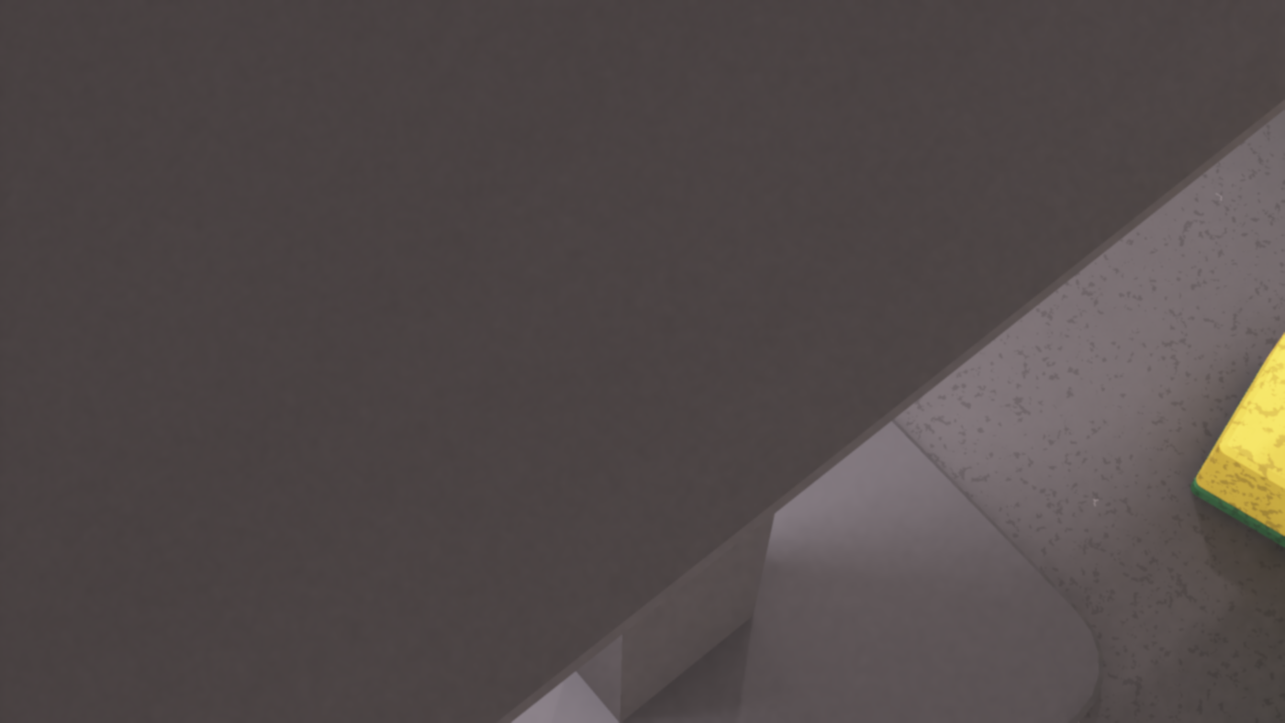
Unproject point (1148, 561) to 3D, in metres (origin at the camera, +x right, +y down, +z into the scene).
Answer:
(0.166, 0.066, 0.638)

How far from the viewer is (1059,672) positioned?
61.1cm

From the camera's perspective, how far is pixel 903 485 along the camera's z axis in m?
0.638

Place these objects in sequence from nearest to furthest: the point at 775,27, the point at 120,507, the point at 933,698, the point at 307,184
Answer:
1. the point at 307,184
2. the point at 120,507
3. the point at 775,27
4. the point at 933,698

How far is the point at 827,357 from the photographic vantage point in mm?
425

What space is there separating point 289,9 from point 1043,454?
490mm

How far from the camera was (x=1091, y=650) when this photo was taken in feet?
2.015

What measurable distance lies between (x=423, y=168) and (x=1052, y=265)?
0.955 feet

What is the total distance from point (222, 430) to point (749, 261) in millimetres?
120

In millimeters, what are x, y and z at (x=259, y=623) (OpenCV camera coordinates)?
(-62, 43, 316)

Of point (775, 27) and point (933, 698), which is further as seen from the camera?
point (933, 698)

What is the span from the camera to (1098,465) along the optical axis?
65.3 centimetres

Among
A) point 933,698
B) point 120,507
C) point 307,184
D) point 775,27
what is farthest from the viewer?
point 933,698

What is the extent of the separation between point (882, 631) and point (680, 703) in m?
0.068

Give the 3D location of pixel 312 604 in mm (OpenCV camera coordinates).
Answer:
(-55, 41, 326)

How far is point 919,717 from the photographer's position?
0.604 meters

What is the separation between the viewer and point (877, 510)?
24.95 inches

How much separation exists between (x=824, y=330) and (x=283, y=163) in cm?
20.5

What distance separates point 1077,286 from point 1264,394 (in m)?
0.084

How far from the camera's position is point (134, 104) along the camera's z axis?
0.194 meters

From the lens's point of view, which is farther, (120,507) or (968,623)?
(968,623)

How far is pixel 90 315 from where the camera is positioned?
0.711 feet

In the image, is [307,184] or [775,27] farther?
[775,27]
